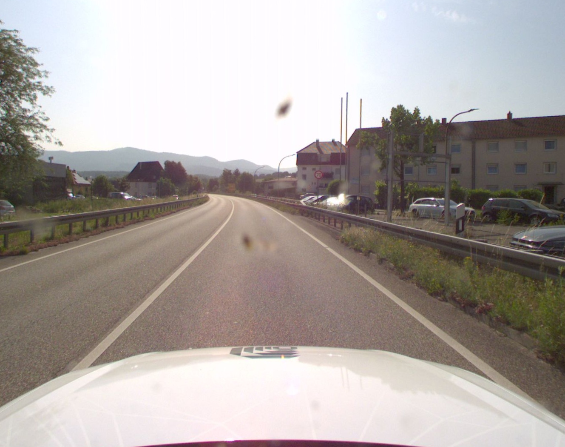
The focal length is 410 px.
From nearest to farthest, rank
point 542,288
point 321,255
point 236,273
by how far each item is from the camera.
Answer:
point 542,288 < point 236,273 < point 321,255

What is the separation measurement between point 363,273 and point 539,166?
50017 millimetres

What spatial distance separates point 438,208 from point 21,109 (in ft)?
110

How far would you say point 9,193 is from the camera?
129 feet

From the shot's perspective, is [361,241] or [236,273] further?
[361,241]

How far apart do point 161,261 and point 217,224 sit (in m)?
10.7

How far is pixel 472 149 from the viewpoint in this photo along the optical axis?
5171 cm

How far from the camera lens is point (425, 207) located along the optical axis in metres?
27.4

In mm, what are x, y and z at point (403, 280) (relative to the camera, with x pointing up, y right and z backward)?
(-925, 1998, -7142)

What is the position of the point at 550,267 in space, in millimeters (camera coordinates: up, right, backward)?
(-475, 2988, -4879)

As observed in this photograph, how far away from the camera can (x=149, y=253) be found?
1047 cm

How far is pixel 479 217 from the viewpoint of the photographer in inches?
903

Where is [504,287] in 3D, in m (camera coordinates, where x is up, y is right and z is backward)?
(-0.78, 2.79, -5.50)

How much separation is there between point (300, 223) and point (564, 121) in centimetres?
4511

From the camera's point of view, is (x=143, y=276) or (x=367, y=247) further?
(x=367, y=247)

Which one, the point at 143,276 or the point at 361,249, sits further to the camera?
the point at 361,249

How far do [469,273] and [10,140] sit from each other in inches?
1513

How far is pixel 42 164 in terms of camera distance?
116ft

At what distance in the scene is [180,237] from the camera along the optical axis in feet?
46.6

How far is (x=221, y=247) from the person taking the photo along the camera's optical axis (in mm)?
11725

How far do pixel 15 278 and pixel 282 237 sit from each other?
8.02 m

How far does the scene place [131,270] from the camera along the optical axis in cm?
824

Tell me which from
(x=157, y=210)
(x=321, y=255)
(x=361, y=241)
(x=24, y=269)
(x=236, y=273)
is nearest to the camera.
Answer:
(x=236, y=273)
